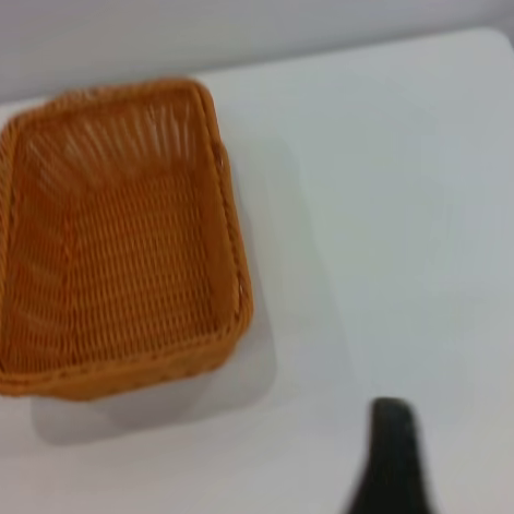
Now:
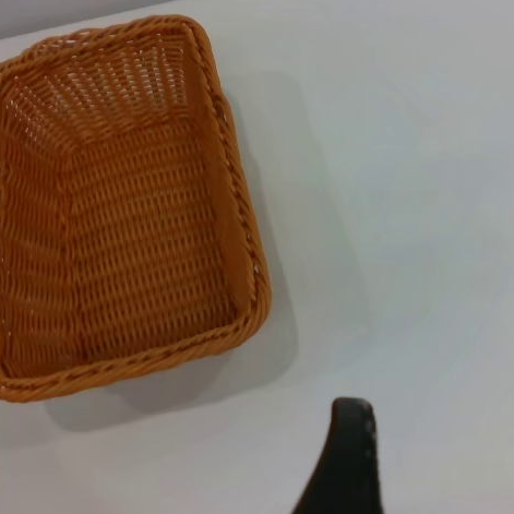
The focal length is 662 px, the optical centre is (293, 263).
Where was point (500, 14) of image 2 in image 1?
[471, 98]
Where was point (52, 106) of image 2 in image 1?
[68, 154]
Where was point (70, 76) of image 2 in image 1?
[86, 128]
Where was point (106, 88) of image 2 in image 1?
[118, 141]
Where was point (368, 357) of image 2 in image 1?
[342, 383]
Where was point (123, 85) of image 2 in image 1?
[133, 139]
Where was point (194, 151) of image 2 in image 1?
[193, 198]
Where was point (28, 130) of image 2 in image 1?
[44, 172]
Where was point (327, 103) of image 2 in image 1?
[316, 163]
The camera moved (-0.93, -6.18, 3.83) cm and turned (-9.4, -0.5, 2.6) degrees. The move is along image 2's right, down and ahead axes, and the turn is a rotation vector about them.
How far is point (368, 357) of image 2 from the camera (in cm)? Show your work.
Same point in image 1: (342, 383)
Lens distortion: small
Without the rotation = (342, 383) rotated by (9.4, 0.5, -2.6) degrees = (350, 271)
Parallax in y = 271 - 357 = -86 px
Pixels from centre = 271 - 263 = 8 px
Depth = (focal length × move down - pixels from centre × move ahead) / parallax = (662 × (-6.18) - 8 × 3.83) / (-86) = (-4091.16 - 30.64) / (-86) = -4121.8 / (-86) = 47.9 cm
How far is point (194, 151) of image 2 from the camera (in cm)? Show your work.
Same point in image 1: (193, 198)
Lens distortion: small
Without the rotation = (193, 198) rotated by (9.4, 0.5, -2.6) degrees = (191, 90)
Parallax in y = 90 - 151 = -61 px
Pixels from centre = 90 - 263 = -173 px
Depth = (focal length × move down - pixels from centre × move ahead) / parallax = (662 × (-6.18) - (-173) × 3.83) / (-61) = (-4091.16 - (-662.59)) / (-61) = -3428.57 / (-61) = 56.2 cm
